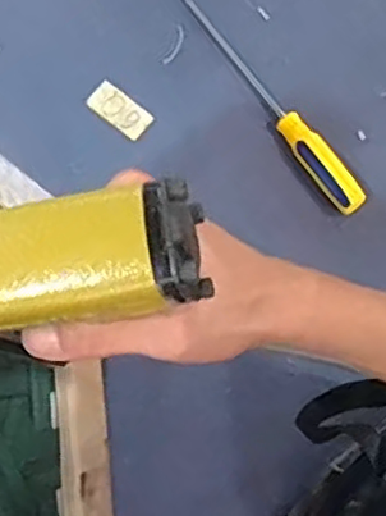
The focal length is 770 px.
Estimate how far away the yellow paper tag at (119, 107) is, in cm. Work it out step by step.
Edge pixels: (93, 90), (146, 131)
Real size ≈ 6.6 cm
Apparent size = √((146 − 93)² + (131 − 90)²) = 67 px
Depth = focal length × real size ÷ apparent size = 770 × 6.6 ÷ 67 = 75.9 cm
